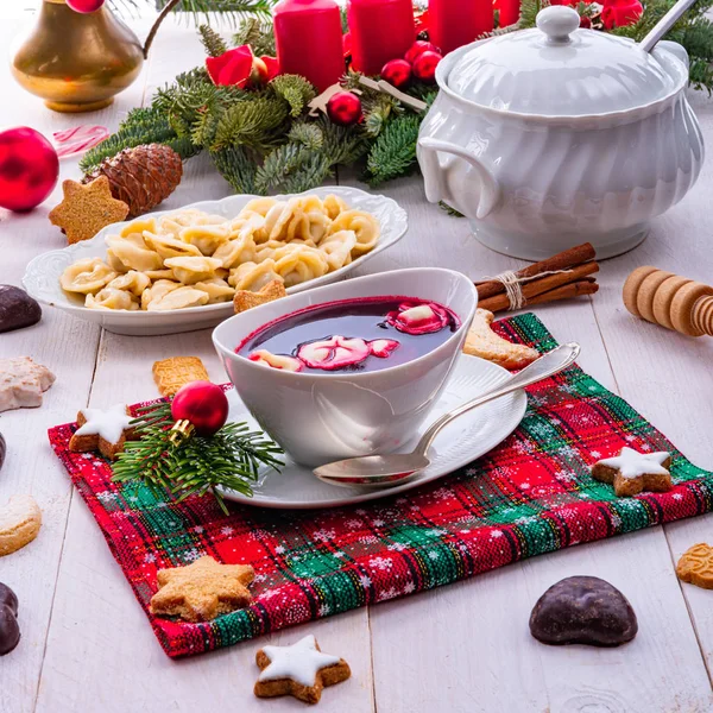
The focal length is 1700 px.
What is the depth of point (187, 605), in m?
0.990
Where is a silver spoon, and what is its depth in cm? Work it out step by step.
Pixel: (418, 459)
Edge pixels: (330, 483), (578, 347)
Size in pixels = sqrt((578 - 330)**2 + (483 - 347)**2) = 283 px
Real size ~ 18.0 cm
Depth = focal length * real size / size in pixels = 1700 * 18.0 / 283 = 108.1 cm
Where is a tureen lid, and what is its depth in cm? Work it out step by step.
Pixel: (561, 69)
Edge pixels: (452, 67), (680, 71)
Size in pixels = sqrt((680 - 452)**2 + (71 - 67)**2) = 228 px
Real size ~ 18.4 cm
Depth = focal length * real size / size in pixels = 1700 * 18.4 / 228 = 137.2 cm
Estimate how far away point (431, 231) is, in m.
1.529
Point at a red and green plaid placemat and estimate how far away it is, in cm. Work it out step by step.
Pixel: (401, 528)
Edge pixels: (125, 570), (705, 471)
Size in pixels = sqrt((705 - 125)**2 + (570 - 471)**2) = 588 px
Real size ~ 36.8 cm
Depth = focal length * real size / size in pixels = 1700 * 36.8 / 588 = 106.4 cm
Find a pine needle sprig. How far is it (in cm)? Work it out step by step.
Pixel: (194, 458)
Edge pixels: (119, 454), (283, 464)
Size in pixels = sqrt((283 - 119)**2 + (464 - 454)**2) = 164 px
Real size ~ 10.6 cm
Depth = focal length * real size / size in pixels = 1700 * 10.6 / 164 = 109.9 cm
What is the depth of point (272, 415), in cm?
107.1
